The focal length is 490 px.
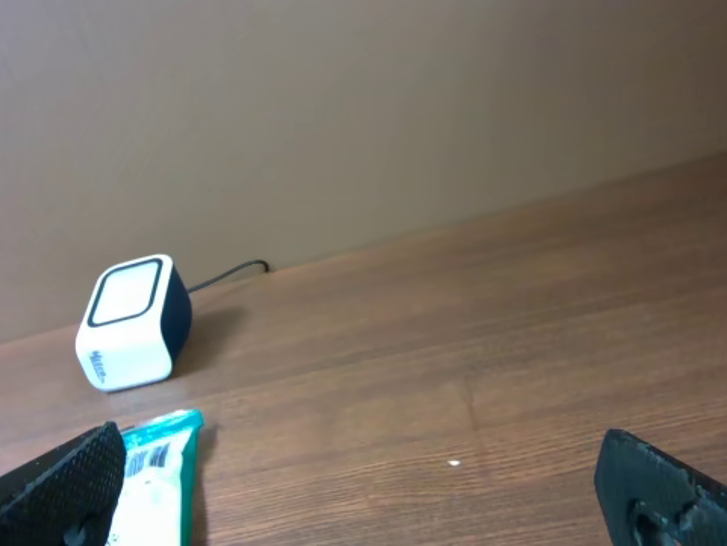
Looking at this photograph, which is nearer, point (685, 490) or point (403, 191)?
point (685, 490)

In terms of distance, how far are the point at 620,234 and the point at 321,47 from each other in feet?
1.197

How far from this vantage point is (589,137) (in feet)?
1.912

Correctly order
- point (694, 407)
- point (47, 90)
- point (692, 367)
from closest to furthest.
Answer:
1. point (694, 407)
2. point (692, 367)
3. point (47, 90)

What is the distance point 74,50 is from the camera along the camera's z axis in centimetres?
50.9

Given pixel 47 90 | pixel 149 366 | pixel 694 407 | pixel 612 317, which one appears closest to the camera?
pixel 694 407

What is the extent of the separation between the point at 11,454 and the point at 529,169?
61.3cm

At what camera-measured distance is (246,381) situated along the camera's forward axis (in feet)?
1.445

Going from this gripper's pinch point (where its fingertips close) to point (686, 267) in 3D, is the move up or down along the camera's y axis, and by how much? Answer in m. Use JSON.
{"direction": "up", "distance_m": 0.039}

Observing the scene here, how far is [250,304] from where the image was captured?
0.573 metres

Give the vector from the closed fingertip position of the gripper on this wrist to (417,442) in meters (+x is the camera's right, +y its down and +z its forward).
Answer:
(0.037, 0.078, 0.233)

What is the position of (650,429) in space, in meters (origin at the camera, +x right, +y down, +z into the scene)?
(0.170, 0.093, 0.289)

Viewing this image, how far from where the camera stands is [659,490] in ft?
0.250

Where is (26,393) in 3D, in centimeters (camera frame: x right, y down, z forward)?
(-36.4, 13.0, 52.5)

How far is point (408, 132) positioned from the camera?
1.865 ft

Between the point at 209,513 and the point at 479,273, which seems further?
the point at 479,273

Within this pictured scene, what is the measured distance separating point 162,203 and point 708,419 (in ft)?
1.852

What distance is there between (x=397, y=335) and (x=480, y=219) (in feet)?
0.785

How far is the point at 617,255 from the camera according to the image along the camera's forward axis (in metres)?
0.463

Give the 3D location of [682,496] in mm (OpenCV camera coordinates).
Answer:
(46, 32, 71)

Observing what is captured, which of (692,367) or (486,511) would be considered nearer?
(486,511)

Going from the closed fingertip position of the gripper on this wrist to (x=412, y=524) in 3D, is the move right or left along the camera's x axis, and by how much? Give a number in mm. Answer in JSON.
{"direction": "right", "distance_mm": 28}

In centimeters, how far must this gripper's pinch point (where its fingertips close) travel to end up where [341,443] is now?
26.3

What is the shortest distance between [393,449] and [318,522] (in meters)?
0.066

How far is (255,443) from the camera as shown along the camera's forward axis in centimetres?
36.6

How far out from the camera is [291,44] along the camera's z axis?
1.699 ft

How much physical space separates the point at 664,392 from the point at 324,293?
0.337 meters
